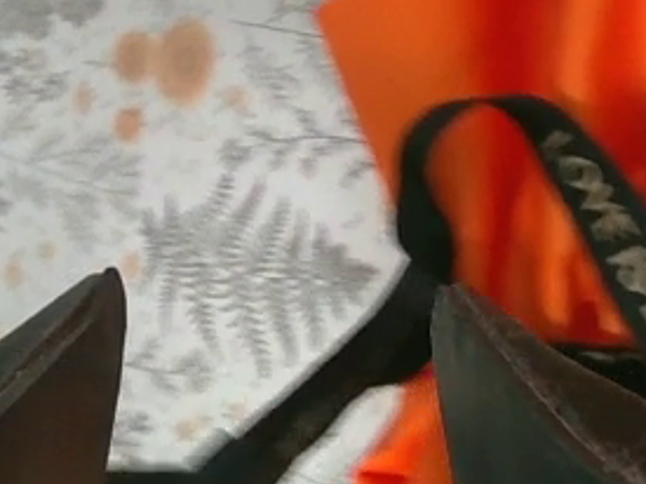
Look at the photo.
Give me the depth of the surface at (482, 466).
Roughly 116 millimetres.
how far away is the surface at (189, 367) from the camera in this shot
Roughly 503 millimetres.
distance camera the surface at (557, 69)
Roughly 284 millimetres.
